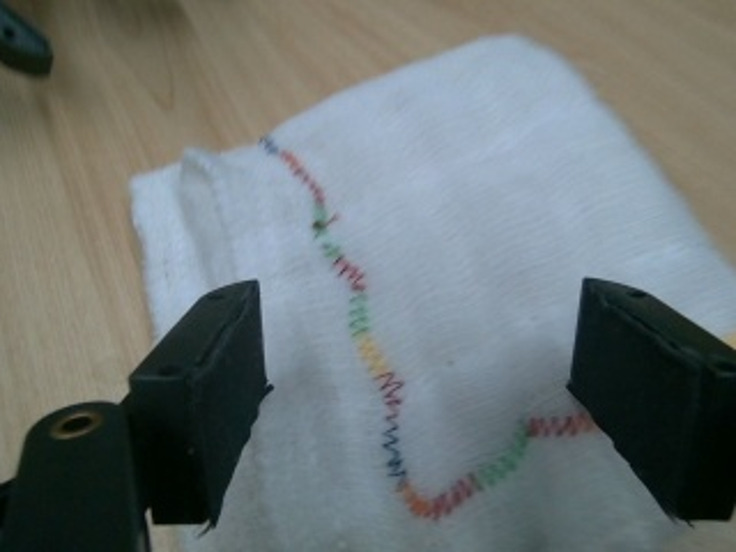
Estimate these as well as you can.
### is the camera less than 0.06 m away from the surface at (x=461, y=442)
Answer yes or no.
no

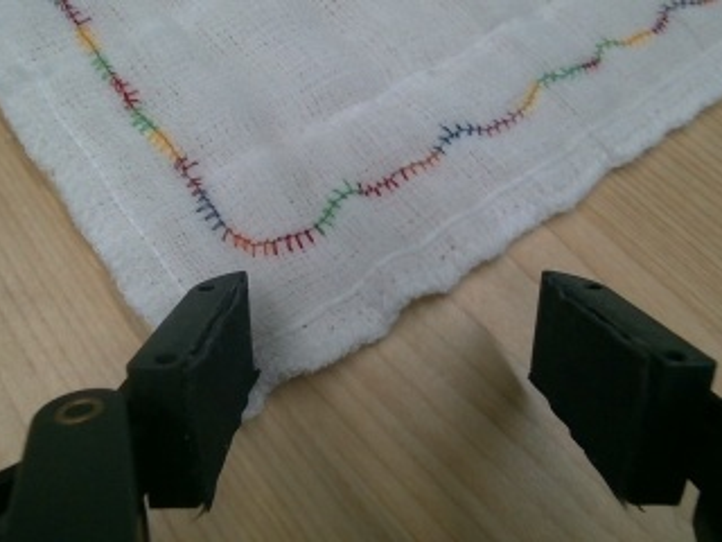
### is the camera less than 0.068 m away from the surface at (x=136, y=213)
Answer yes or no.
no

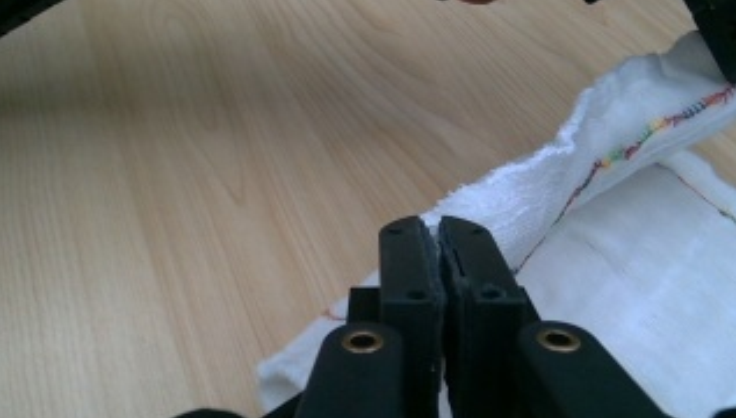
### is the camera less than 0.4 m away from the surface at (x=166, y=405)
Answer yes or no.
yes

